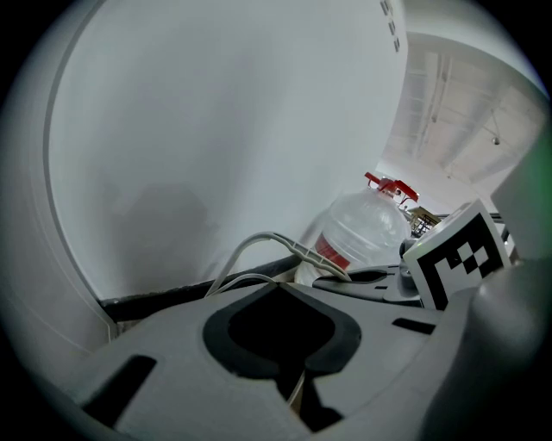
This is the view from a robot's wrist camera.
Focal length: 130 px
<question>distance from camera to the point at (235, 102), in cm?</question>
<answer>Close to 13.5 centimetres.</answer>
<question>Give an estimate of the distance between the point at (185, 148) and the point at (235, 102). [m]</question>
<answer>0.090 metres</answer>
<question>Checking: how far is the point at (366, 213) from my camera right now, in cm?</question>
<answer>Close to 32.0 centimetres.</answer>
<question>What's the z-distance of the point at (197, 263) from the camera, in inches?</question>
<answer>It's about 9.5 inches away.</answer>
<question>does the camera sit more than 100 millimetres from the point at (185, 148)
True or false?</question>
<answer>True.</answer>
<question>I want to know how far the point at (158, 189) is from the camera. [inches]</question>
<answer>Looks like 5.2 inches.</answer>
